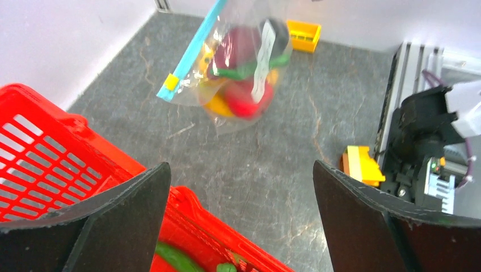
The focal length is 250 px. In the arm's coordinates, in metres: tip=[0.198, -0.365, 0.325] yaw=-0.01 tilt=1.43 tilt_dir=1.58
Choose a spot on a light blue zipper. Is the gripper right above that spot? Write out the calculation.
Light blue zipper: pixel (165, 93)
Going straight down, the gripper lands at: (264, 242)
Error right in the image ≈ -0.082 m
Error up in the image ≈ 0.105 m
Image right, in the arm's axes = (cos(yaw), sin(yaw)) = (cos(-0.01), sin(-0.01)) = (1.000, -0.010)
Image up, in the arm's axes = (-sin(yaw), cos(yaw)) = (0.010, 1.000)
Move = error right × image right + error up × image up = -0.082 × (1.000, -0.010) + 0.105 × (0.010, 1.000) = (-0.081, 0.106) m
New position = tip + move = (0.198, -0.365) + (-0.081, 0.106) = (0.117, -0.259) m
Distance to move = √((-0.081)² + 0.106²) = 0.133 m
Lined up (within 0.02 m)? 0.133 ≥ 0.02, so no
